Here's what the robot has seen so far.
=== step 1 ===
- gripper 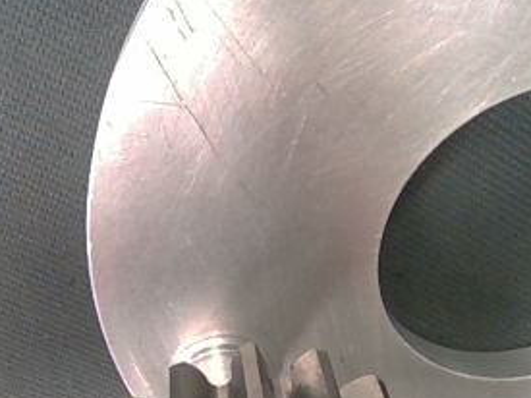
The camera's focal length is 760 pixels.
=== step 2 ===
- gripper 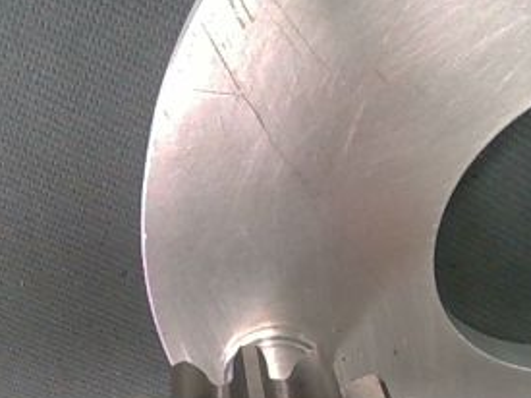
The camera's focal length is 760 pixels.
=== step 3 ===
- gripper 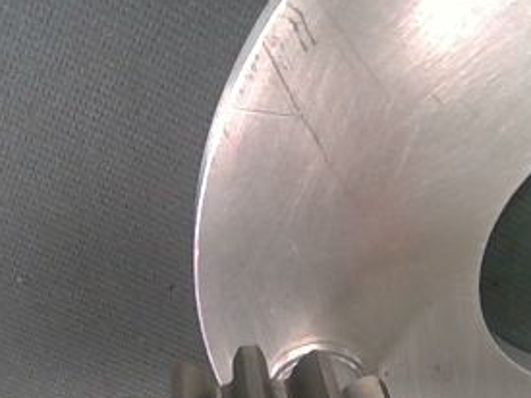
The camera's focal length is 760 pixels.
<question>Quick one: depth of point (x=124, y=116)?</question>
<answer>11.1 cm</answer>
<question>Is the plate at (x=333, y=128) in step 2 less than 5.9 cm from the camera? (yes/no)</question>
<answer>no</answer>
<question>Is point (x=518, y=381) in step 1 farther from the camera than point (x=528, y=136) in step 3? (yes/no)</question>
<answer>yes</answer>
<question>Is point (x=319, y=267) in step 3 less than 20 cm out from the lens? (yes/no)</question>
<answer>yes</answer>
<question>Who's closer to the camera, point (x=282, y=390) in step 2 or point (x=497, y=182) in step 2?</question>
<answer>point (x=282, y=390) in step 2</answer>
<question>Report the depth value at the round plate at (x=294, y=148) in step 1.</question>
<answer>10.8 cm</answer>
